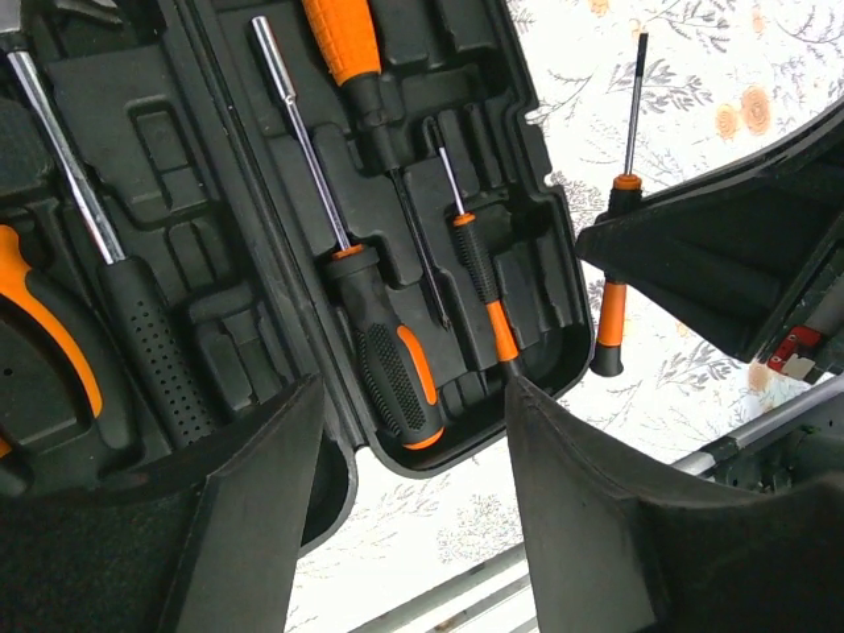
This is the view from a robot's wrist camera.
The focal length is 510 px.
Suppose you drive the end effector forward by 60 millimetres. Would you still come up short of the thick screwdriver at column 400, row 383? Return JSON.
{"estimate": false}
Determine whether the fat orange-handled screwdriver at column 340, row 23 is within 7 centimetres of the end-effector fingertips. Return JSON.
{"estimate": false}
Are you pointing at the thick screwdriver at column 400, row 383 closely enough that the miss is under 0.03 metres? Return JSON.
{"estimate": false}
